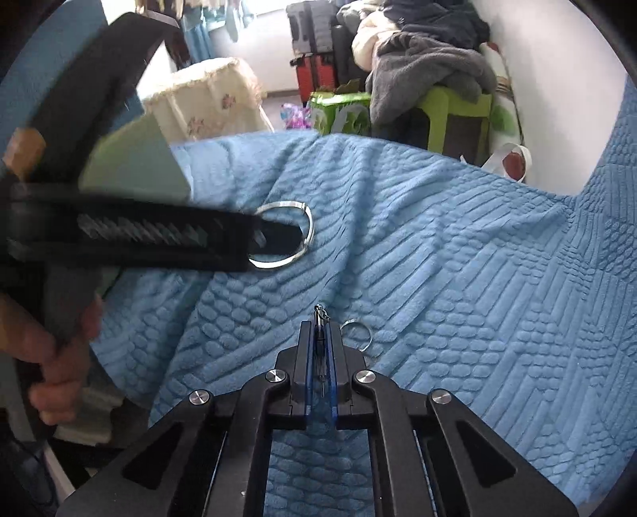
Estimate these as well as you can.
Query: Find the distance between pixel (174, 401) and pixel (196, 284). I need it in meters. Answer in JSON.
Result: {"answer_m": 0.085}
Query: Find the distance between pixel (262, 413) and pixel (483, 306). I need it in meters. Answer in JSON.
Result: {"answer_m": 0.148}
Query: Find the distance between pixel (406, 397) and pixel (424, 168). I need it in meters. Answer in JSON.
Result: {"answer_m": 0.231}
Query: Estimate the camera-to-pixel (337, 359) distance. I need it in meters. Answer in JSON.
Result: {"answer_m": 0.090}
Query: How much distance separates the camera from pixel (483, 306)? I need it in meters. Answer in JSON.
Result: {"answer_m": 0.135}
